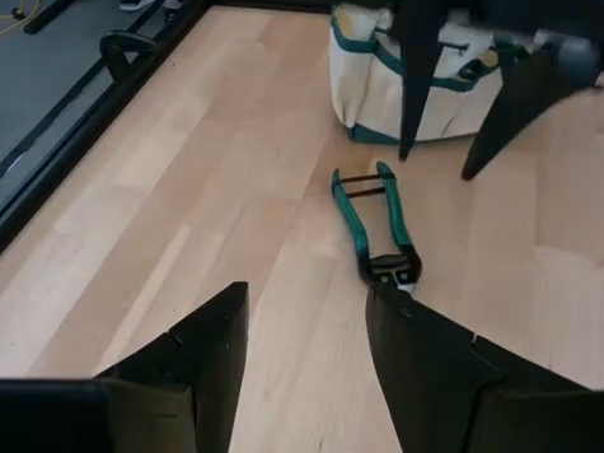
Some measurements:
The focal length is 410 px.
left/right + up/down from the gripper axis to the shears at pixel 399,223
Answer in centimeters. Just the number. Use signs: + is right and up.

[9.5, -5.4]

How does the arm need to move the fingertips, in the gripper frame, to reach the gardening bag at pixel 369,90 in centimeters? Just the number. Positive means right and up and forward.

[7.4, 4.6, 26.8]

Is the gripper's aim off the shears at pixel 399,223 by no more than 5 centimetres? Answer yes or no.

No

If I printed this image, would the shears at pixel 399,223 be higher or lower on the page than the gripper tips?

Higher

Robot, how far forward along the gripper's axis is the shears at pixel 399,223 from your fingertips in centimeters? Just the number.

21.6

